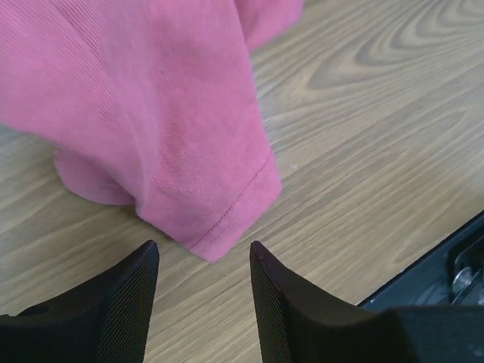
tool tip to the pink cloth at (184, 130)	5.2 cm
